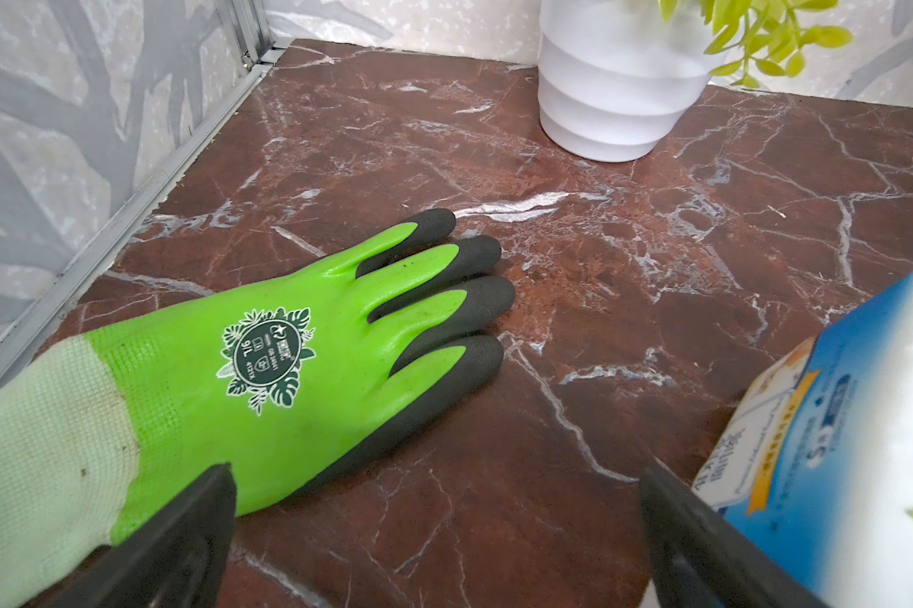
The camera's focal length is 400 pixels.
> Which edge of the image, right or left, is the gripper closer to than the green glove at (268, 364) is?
right
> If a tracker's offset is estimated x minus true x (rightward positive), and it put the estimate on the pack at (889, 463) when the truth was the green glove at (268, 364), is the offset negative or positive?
positive
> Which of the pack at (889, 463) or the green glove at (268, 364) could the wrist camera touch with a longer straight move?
the green glove
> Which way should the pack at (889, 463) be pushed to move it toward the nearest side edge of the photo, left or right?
right
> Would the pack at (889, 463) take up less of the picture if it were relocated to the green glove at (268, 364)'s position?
yes
